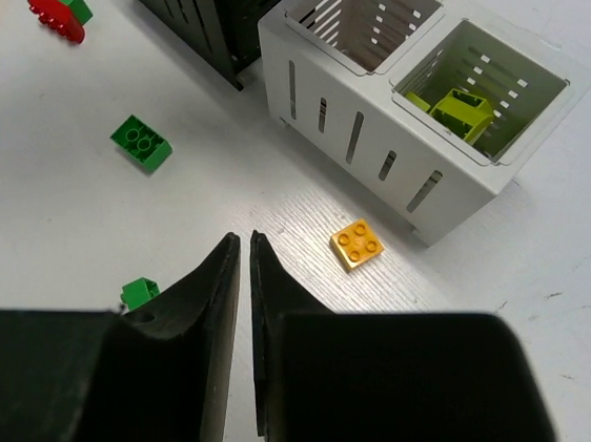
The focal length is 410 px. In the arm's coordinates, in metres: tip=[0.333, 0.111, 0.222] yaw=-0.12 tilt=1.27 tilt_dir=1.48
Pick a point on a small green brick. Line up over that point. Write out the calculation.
Small green brick: at (135, 138)
Spot straight below the gripper: (275, 310)
Gap right in the image ≈ -0.135 m
Gap up in the image ≈ 0.159 m
Image right, in the arm's axes = (cos(yaw), sin(yaw)) = (cos(-0.12), sin(-0.12)) = (0.993, -0.120)
Image up, in the arm's axes = (-sin(yaw), cos(yaw)) = (0.120, 0.993)
Move = gap right * image right + gap up * image up = -0.135 * (0.993, -0.120) + 0.159 * (0.120, 0.993) = (-0.115, 0.174) m
Goal = tip + move = (0.333, 0.111) + (-0.115, 0.174) = (0.218, 0.285) m
Length of the move = sqrt((-0.115)^2 + 0.174^2) = 0.209 m
Already lined up (within 0.02 m)? 0.209 >= 0.02, so no
